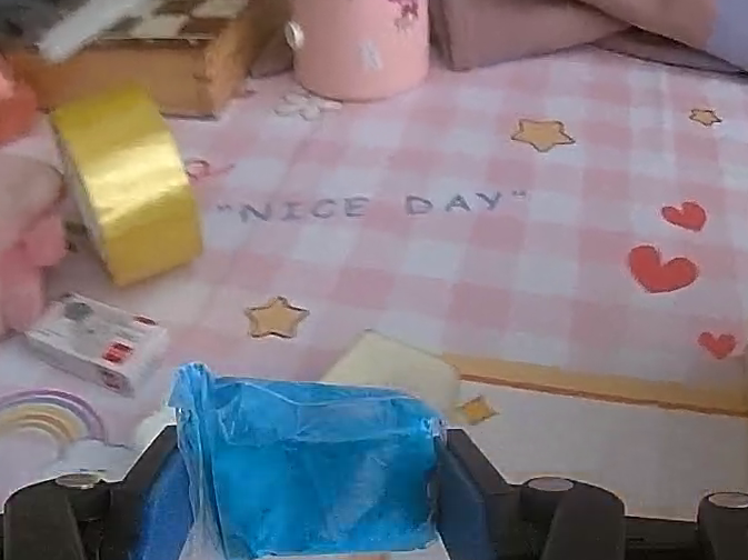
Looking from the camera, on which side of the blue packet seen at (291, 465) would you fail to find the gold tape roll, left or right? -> right
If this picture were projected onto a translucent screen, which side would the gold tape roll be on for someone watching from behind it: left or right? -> right
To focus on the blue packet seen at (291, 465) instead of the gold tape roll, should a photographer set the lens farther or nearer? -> nearer
